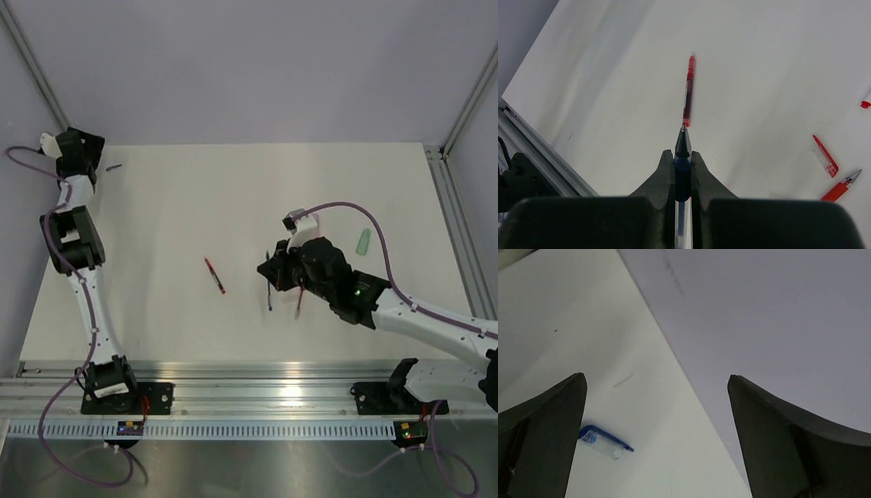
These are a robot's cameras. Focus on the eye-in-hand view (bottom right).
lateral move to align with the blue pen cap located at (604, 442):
left by 39 millimetres
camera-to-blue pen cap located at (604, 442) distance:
195 millimetres
